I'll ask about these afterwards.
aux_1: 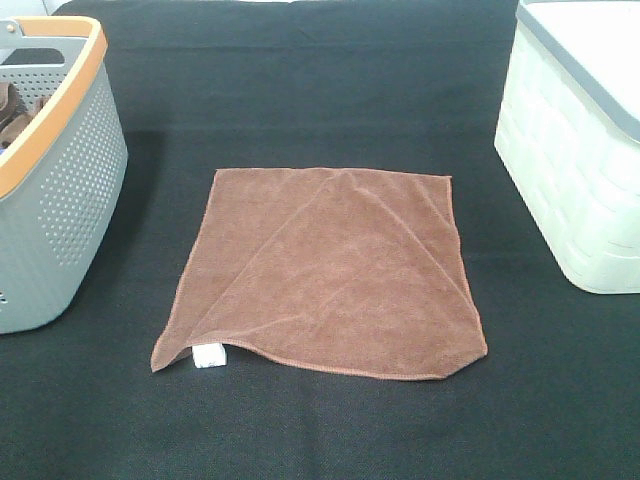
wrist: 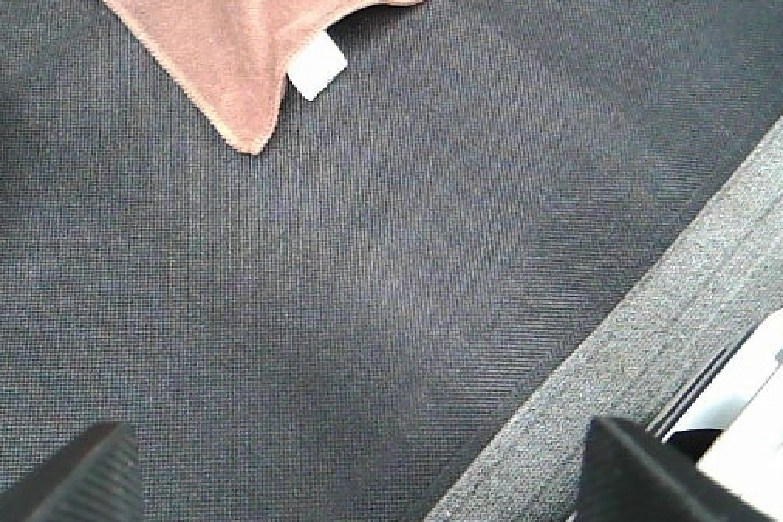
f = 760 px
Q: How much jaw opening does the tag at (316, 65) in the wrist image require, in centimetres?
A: 2.9 cm
